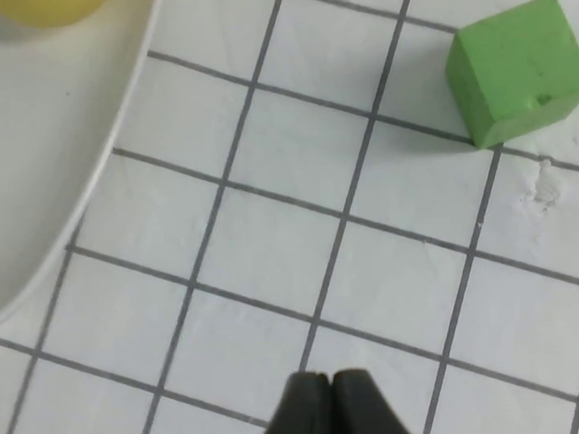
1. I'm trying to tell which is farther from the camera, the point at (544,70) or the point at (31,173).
point at (31,173)
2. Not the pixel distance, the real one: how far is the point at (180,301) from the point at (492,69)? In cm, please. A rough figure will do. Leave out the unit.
14
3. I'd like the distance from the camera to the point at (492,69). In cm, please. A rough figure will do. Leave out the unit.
25
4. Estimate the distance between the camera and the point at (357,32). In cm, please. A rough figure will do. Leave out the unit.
29
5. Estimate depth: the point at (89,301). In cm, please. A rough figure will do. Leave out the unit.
28
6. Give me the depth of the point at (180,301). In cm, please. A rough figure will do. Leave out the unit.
28
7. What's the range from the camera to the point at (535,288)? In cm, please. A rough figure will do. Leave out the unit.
27
